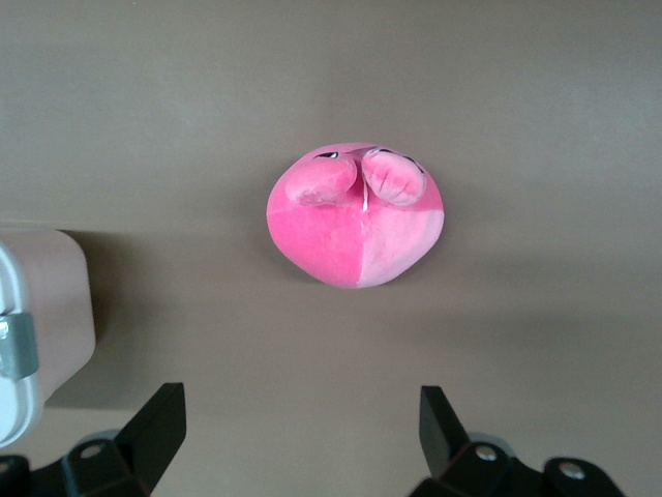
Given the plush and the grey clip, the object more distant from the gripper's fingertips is the grey clip.
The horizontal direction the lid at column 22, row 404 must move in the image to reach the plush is right.
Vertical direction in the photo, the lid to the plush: up.
